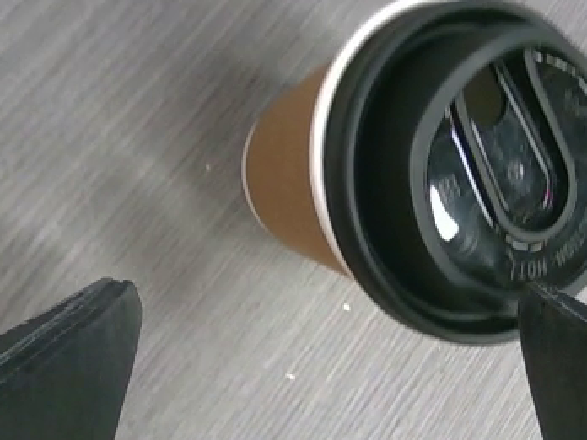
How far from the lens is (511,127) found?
6.26 inches

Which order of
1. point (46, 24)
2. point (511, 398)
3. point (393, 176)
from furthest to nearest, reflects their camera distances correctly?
point (511, 398) → point (46, 24) → point (393, 176)

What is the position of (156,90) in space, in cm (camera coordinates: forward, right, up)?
(23.2, -4.7, 4.5)

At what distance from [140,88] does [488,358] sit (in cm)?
18.8

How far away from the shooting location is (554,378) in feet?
0.407

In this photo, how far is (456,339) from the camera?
0.540 ft

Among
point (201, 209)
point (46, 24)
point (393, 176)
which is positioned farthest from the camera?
point (201, 209)

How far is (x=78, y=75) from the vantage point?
22.2 cm

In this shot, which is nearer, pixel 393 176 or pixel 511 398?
pixel 393 176

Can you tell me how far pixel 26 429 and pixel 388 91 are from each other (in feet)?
0.331

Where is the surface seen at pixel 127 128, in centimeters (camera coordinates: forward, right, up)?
(22.9, -5.6, 3.1)

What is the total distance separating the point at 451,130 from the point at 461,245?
0.087 ft

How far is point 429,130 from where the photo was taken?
0.471 ft

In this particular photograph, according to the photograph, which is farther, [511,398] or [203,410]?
[511,398]

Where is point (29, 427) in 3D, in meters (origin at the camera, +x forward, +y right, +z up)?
(0.100, -0.039, -0.030)

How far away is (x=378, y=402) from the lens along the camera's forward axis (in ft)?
0.893

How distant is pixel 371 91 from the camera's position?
0.153 m

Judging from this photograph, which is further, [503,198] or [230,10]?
[230,10]

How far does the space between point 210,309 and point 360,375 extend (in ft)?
0.229

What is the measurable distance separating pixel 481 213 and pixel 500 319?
3.1 centimetres

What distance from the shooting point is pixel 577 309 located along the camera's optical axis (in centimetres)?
11.9

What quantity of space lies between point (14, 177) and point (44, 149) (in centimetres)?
1.3

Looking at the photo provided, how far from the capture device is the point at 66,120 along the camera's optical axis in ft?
0.726
